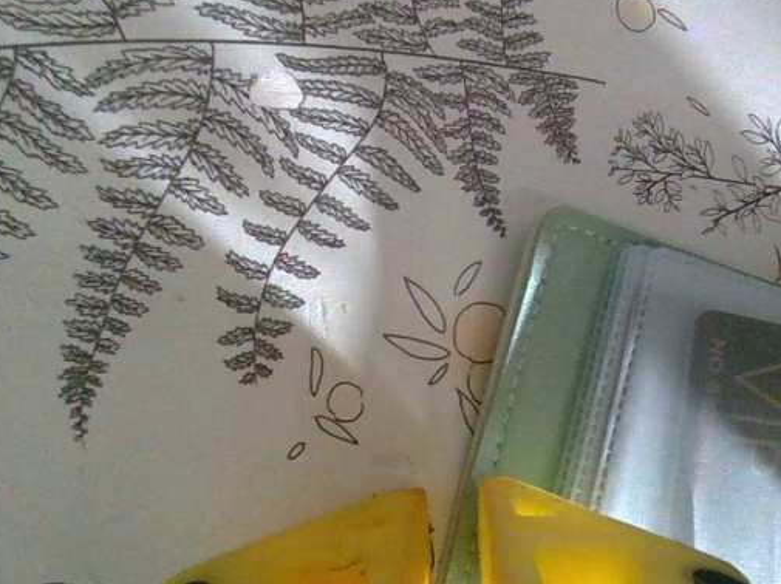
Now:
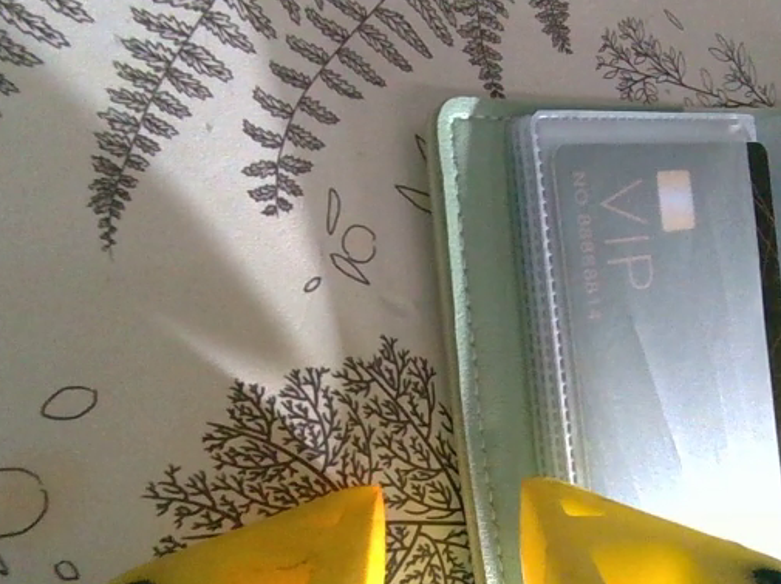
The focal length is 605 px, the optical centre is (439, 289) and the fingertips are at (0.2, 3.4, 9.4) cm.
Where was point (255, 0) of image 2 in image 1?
[226, 159]
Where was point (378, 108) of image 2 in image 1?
[361, 255]
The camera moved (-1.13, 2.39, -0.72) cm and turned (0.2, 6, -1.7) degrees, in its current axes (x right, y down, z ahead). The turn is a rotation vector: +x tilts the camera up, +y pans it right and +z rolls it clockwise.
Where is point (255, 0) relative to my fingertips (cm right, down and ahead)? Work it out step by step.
Same point in image 1: (226, 159)
Lens distortion: small
Corrected for the turn = (226, 159) rotated by (-0.2, -6, 1.7) degrees = (156, 148)
Shift in y = 148 - 0 = 148 px
Pixels from centre = 148 - 289 = -141 px
Depth = (focal length × move down - pixels from centre × move ahead) / shift = (605 × 2.39 - (-141) × (-0.72)) / 148 = (1445.95 - 101.52) / 148 = 1344.43 / 148 = 9.1 cm
Right of the camera = (x - centre x) × depth / focal length = (255 - 439) × 9.1 / 605 = -2.8 cm
Down from the camera = (y - centre y) × depth / focal length = (0 - 289) × 9.1 / 605 = -4.3 cm
From the fingertips = (right, down, depth) - fingertips = (-2.8, -4.3, 9.1) - (0.2, 3.4, 9.4) = (-3.0, -7.7, -0.3) cm
Between the fingers? no
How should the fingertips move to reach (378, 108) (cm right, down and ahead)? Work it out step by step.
Same point in image 1: (361, 255)
Lens distortion: small
Corrected for the turn = (361, 255) rotated by (-0.2, -6, 1.7) degrees = (297, 253)
Shift in y = 253 - 108 = 145 px
Pixels from centre = 253 - 289 = -36 px
Depth = (focal length × move down - pixels from centre × move ahead) / shift = (605 × 2.39 - (-36) × (-0.72)) / 145 = (1445.95 - 25.92) / 145 = 1420.03 / 145 = 9.8 cm
Right of the camera = (x - centre x) × depth / focal length = (378 - 439) × 9.8 / 605 = -1.0 cm
Down from the camera = (y - centre y) × depth / focal length = (108 - 289) × 9.8 / 605 = -2.9 cm
From the fingertips = (right, down, depth) - fingertips = (-1.0, -2.9, 9.8) - (0.2, 3.4, 9.4) = (-1.2, -6.3, 0.4) cm
Between the fingers? no
